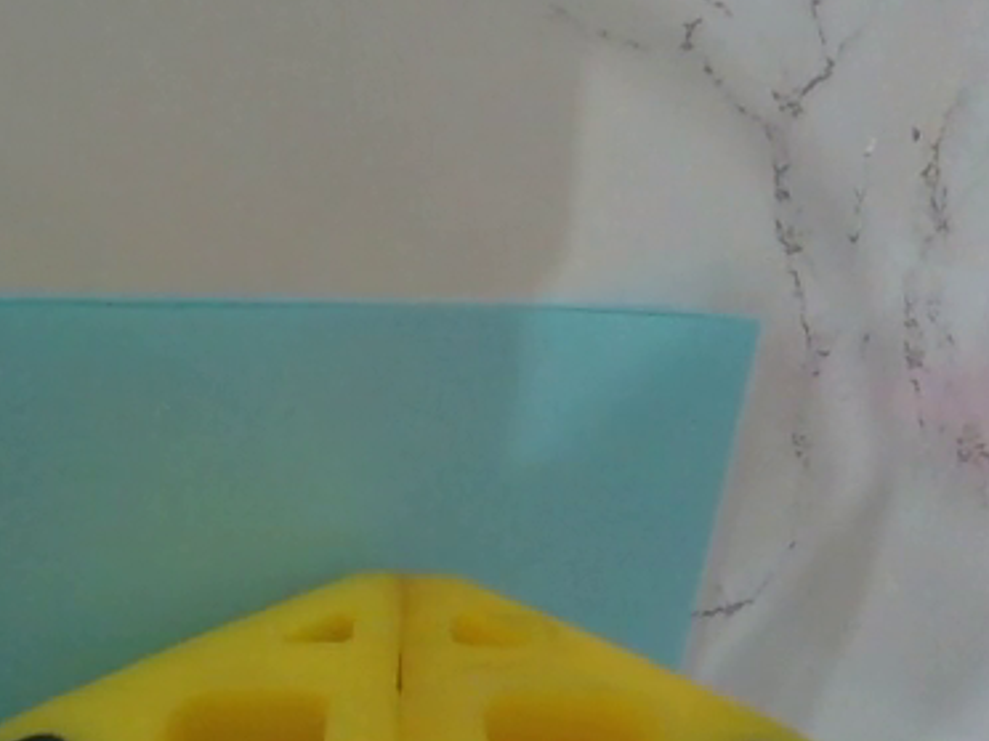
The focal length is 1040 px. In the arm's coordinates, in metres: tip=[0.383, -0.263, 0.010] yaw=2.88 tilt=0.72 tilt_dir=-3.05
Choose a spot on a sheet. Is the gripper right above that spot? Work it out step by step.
Sheet: at (128, 474)
Spot straight below the gripper: (400, 632)
Error right in the picture: about -0.025 m
Error up in the picture: about 0.023 m
Picture right, in the arm's axes = (cos(yaw), sin(yaw)) = (cos(2.88), sin(2.88)) = (-0.966, 0.259)
Picture up, in the arm's axes = (-sin(yaw), cos(yaw)) = (-0.259, -0.966)
Move = error right * picture right + error up * picture up = -0.025 * (-0.966, 0.259) + 0.023 * (-0.259, -0.966) = (0.018, -0.029) m
New position = tip + move = (0.383, -0.263) + (0.018, -0.029) = (0.401, -0.292) m
Distance to move = sqrt(0.018^2 + (-0.029)^2) = 0.034 m
Lined up (within 0.02 m)? 0.034 >= 0.02, so no
